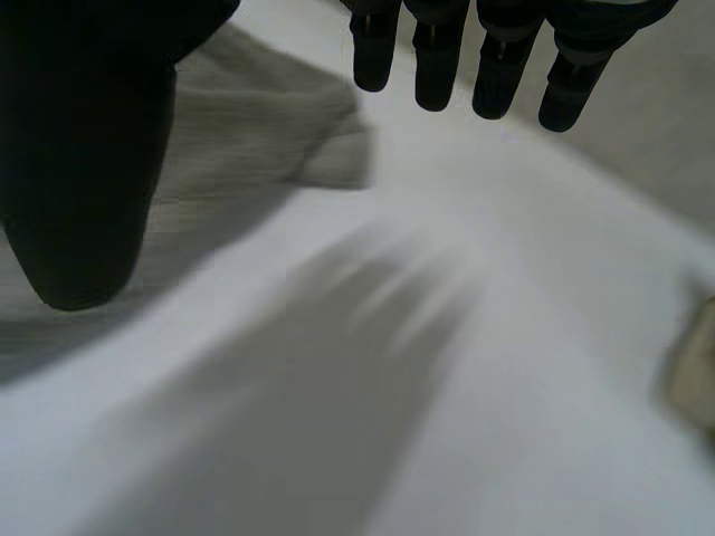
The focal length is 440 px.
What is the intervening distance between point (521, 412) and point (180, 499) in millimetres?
160

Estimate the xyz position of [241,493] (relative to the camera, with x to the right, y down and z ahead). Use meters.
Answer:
(-0.038, 0.078, 0.148)

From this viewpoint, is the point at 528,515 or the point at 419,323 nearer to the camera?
the point at 528,515

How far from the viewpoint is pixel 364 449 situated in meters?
0.176

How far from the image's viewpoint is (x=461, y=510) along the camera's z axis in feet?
0.561

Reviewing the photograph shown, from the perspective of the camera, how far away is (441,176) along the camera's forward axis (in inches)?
15.29

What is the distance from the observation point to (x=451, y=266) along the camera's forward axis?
29.2 cm

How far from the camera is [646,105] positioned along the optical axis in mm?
577

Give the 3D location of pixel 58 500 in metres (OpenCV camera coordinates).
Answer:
(-0.089, 0.071, 0.131)

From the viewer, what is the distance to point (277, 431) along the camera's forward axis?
16.9 cm

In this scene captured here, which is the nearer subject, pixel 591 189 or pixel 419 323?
pixel 419 323

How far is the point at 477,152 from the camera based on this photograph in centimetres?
46.9

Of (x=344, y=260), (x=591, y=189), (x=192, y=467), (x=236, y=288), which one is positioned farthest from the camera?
(x=591, y=189)

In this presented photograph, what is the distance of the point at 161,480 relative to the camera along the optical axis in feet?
0.473

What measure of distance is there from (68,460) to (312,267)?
0.139 m

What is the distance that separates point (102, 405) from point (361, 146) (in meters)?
0.282

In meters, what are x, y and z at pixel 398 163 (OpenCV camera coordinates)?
(0.038, -0.086, 0.376)

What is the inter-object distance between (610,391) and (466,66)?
57.3cm

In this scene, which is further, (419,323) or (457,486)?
(419,323)

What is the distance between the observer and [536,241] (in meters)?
0.363

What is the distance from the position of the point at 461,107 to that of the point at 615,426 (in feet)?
1.445

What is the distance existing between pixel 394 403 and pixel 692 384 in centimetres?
19.7

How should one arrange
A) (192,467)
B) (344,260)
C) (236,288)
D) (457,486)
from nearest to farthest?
1. (192,467)
2. (457,486)
3. (236,288)
4. (344,260)
